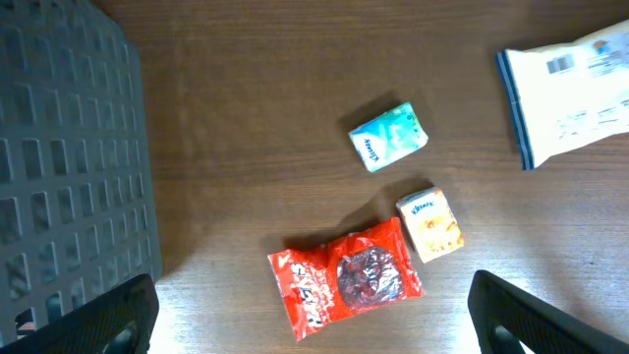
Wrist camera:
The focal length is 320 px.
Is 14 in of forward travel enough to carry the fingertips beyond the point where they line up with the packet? Yes
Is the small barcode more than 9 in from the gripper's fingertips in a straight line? Yes
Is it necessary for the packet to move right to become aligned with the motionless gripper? No
